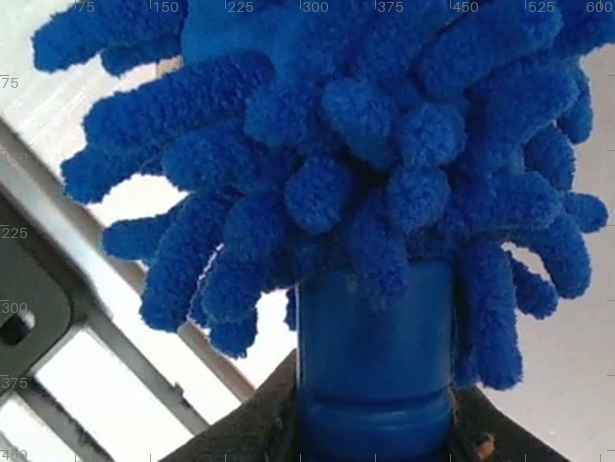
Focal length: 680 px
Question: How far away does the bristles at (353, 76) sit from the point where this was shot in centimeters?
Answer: approx. 8.7 cm

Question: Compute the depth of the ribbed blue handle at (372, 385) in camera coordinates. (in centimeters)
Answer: approx. 9.6 cm

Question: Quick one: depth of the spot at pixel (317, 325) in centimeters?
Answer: approx. 9.9 cm

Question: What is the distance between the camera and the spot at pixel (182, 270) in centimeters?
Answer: approx. 9.7 cm

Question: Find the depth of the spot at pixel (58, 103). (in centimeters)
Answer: approx. 18.7 cm

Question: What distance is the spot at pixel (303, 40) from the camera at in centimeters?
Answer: approx. 8.5 cm

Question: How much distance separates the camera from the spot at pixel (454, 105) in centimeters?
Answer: approx. 8.9 cm

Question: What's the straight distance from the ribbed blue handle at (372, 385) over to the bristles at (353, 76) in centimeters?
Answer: approx. 4.3 cm

